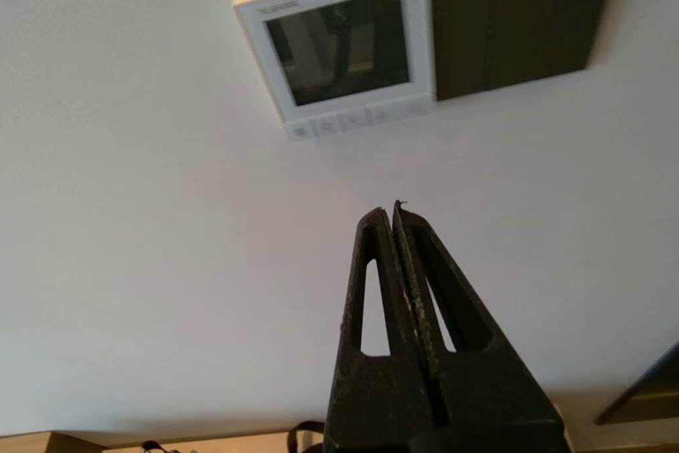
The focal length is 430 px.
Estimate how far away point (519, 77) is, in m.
0.257
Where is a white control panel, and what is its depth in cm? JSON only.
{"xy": [341, 60], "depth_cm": 24.2}
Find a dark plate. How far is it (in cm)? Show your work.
Location: (510, 40)
Endpoints: (434, 50), (592, 50)
Span in the image = 592 - 434 = 158 px
Physical span ≈ 9.2 cm
Distance = focal length · physical span / span in the image = 430 · 9.2 / 158 = 25.0 cm
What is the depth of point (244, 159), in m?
0.295
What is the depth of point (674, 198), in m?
0.333
